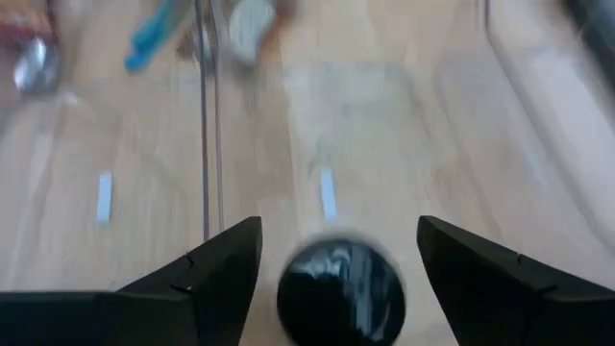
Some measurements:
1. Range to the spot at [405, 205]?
About 22.5 cm
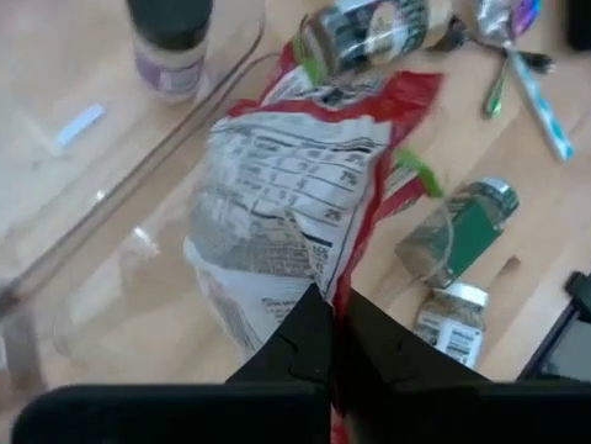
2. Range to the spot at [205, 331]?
About 31.0 cm
